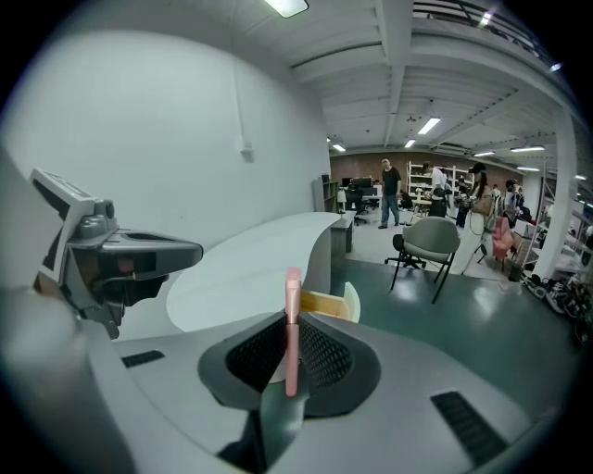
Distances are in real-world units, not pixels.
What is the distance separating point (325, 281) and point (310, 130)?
6.137 feet

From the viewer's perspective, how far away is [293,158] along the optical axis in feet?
4.338

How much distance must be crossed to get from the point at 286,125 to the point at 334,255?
1.664 metres

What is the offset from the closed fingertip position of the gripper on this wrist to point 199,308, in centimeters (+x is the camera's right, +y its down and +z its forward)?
(-26.2, 13.7, 22.7)

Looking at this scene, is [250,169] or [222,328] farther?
[250,169]

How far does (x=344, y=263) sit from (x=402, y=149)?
5426 mm

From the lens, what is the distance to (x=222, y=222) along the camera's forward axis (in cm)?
79.3

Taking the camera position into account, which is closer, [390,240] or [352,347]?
[352,347]

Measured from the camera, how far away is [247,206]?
3.090ft

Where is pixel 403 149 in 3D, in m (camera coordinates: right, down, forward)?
(4.014, -3.410, 3.867)

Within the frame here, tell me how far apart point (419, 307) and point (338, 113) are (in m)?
3.606

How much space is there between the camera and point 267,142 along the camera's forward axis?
3.250ft

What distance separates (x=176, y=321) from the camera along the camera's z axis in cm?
28.5

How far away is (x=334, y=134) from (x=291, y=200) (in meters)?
3.870

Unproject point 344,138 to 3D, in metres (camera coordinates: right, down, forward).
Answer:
(1.647, -3.441, 3.922)

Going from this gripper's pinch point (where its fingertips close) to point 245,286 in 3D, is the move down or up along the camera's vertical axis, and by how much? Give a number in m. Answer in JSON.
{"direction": "down", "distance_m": 0.086}

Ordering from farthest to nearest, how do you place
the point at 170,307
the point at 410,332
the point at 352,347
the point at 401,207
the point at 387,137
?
1. the point at 401,207
2. the point at 387,137
3. the point at 410,332
4. the point at 170,307
5. the point at 352,347

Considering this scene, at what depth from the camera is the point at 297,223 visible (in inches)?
37.60

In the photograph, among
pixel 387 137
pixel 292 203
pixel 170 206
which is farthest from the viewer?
pixel 387 137

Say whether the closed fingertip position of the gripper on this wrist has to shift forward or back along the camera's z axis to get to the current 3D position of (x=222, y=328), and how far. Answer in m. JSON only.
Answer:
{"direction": "back", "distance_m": 0.034}

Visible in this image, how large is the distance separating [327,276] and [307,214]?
554mm

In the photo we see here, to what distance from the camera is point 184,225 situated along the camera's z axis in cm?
60.3

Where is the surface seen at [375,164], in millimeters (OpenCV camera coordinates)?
(3065, -2935, 4504)

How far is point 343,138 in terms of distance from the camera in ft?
12.966

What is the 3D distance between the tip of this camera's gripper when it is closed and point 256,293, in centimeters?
31.2

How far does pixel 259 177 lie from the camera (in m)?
0.996

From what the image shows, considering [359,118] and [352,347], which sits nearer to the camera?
[352,347]
